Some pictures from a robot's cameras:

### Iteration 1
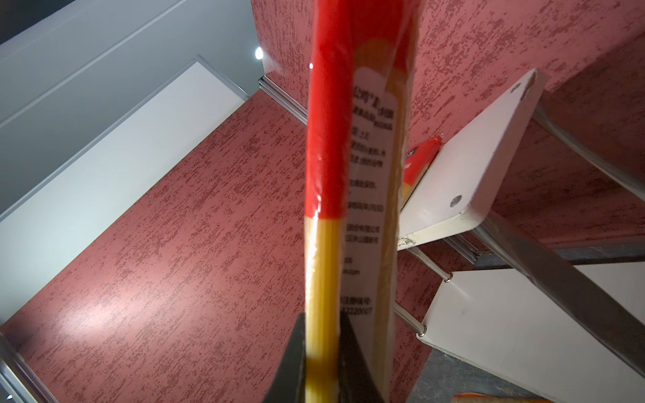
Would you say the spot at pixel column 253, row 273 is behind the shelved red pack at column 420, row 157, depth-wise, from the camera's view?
Yes.

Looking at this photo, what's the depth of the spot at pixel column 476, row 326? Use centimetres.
45.8

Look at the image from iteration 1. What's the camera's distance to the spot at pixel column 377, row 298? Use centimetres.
8.8

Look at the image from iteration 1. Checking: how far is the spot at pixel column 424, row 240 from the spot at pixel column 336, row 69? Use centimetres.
20.7


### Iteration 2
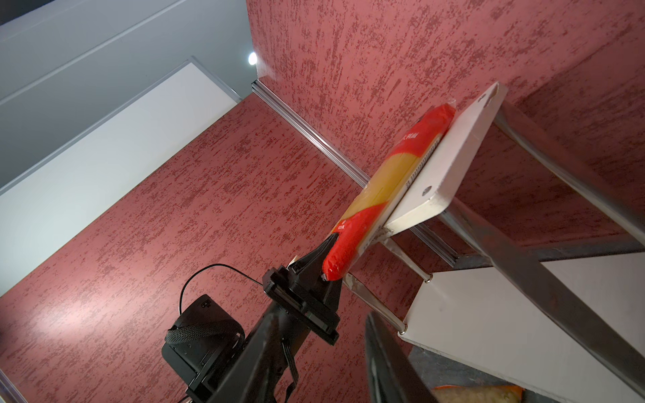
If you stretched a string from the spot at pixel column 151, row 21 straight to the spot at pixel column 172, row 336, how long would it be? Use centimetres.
189.6

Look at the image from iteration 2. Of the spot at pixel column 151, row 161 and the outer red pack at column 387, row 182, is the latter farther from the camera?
No.

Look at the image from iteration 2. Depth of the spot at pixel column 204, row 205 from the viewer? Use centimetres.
73.4


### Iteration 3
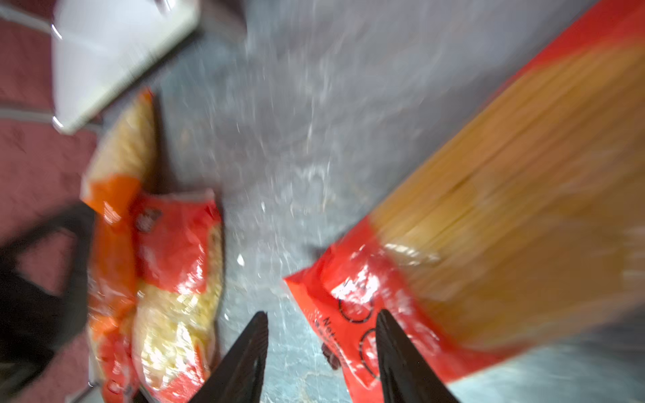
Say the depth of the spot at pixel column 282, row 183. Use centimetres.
18.9

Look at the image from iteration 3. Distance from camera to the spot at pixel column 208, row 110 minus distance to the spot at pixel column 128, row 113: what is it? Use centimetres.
-4.2


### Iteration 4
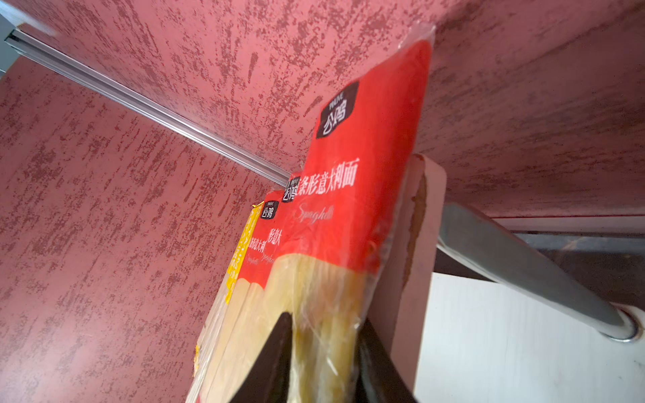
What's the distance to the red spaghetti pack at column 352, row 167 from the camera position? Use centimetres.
9.6

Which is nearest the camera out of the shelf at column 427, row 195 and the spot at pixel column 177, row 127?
shelf at column 427, row 195

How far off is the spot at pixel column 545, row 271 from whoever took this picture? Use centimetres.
15.9

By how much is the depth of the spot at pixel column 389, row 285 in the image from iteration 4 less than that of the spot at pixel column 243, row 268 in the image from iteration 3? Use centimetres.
12.2

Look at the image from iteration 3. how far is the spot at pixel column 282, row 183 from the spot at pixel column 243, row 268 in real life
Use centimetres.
9.1

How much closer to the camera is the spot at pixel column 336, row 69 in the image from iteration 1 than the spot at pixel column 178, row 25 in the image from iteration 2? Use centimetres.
149.4

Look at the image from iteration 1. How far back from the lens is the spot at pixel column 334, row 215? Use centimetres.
6.4

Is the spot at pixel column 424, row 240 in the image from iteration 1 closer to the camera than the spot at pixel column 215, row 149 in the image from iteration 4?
Yes.

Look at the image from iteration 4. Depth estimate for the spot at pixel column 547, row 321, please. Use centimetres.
25.3

